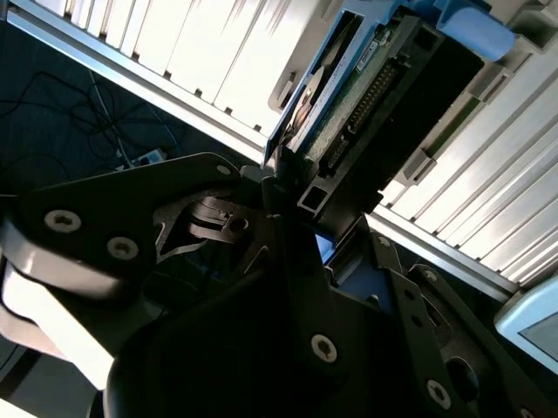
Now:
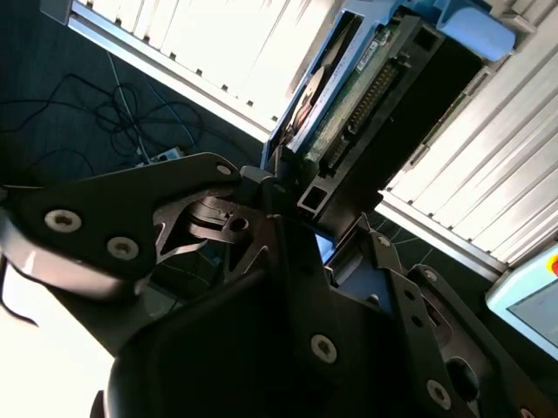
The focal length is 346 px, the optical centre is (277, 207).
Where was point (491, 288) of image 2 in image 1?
[500, 310]
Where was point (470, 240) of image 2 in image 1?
[478, 260]
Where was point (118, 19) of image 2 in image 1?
[67, 13]
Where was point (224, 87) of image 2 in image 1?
[198, 92]
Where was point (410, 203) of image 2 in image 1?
[412, 220]
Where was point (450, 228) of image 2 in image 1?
[456, 247]
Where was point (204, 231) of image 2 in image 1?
moved
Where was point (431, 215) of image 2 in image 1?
[435, 233]
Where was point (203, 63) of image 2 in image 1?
[171, 64]
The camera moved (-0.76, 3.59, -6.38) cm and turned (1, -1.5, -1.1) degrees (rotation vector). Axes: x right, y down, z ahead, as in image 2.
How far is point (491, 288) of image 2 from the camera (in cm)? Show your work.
Same point in image 1: (500, 310)
Lens distortion: small
Corrected for the turn = (500, 310) rotated by (-1, 1.5, 1.1) degrees = (512, 323)
Disparity in y = 323 - 288 = 35 px
Pixels from centre = 323 - 207 = 116 px
Depth = (focal length * move down - pixels from centre * move ahead) / disparity = (346 * 3.59 - 116 * (-6.38)) / 35 = (1242.14 - (-740.08)) / 35 = 1982.22 / 35 = 56.6 cm
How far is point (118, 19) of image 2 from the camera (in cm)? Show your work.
Same point in image 1: (67, 13)
Lens distortion: small
Corrected for the turn = (67, 13) rotated by (-1, 1.5, 1.1) degrees = (85, 20)
Disparity in x = 85 - 118 = -33 px
Pixels from centre = 85 - 277 = -192 px
Depth = (focal length * move right - pixels from centre * move ahead) / disparity = (346 * (-0.76) - (-192) * (-6.38)) / (-33) = (-262.96 - 1224.96) / (-33) = -1487.92 / (-33) = 45.1 cm
